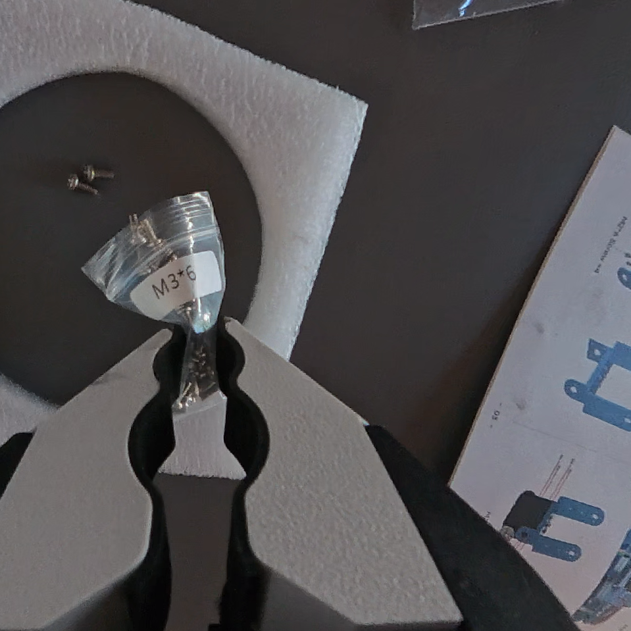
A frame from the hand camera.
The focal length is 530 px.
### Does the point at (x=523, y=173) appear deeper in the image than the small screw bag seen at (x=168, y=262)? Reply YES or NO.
YES

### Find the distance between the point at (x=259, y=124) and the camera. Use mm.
Somewhere near 147mm.

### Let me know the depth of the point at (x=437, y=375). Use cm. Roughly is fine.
Approximately 21cm.

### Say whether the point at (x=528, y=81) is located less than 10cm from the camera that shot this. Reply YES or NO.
NO

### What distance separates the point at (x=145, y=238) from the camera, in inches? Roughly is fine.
It's roughly 5in from the lens.

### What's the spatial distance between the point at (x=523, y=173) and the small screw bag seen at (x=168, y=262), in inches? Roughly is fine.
Approximately 5in.

